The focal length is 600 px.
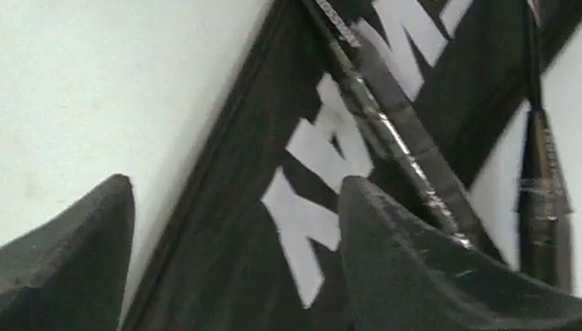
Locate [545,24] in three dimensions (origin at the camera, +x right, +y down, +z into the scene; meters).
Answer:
(0.145, -0.081, 0.349)

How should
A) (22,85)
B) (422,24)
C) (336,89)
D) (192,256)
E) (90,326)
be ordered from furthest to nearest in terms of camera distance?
(422,24), (336,89), (192,256), (22,85), (90,326)

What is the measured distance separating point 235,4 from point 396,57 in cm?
9.0

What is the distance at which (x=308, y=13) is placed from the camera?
0.876 ft

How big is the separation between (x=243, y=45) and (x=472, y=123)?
0.461 feet

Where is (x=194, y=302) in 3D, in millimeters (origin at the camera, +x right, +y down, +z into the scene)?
(-40, 56, 247)

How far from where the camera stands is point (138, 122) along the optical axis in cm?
23.5

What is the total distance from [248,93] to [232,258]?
0.070 metres

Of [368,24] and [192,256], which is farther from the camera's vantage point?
[368,24]

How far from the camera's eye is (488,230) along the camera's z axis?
13.51 inches

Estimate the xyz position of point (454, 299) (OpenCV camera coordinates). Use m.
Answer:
(0.020, 0.016, 0.077)

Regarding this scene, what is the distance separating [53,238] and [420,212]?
0.231 m

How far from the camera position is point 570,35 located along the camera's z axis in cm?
36.1

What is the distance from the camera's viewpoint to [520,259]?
1.037ft

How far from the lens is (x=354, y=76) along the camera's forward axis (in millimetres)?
270

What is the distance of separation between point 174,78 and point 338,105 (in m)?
0.081

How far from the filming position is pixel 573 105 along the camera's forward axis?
1.243ft

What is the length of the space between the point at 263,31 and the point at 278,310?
0.402ft

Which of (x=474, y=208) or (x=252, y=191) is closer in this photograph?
(x=252, y=191)

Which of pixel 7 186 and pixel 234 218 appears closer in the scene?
pixel 7 186

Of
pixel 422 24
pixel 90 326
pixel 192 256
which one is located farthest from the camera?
pixel 422 24

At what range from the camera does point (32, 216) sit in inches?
8.57

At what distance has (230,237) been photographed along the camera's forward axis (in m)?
0.254
